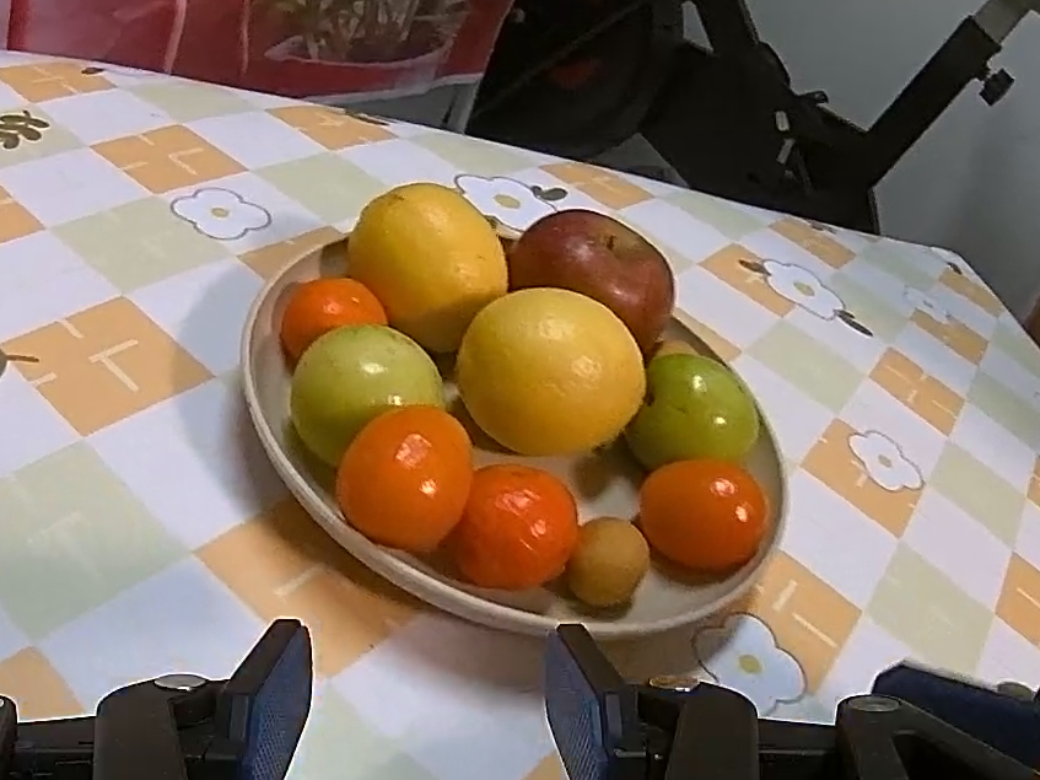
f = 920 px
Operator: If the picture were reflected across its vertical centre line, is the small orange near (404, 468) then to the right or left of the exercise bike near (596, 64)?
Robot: right
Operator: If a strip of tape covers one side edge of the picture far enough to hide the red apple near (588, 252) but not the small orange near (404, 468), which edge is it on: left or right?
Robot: right
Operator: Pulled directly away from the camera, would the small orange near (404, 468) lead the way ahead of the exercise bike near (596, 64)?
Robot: no
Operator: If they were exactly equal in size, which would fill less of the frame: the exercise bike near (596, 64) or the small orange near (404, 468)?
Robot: the exercise bike
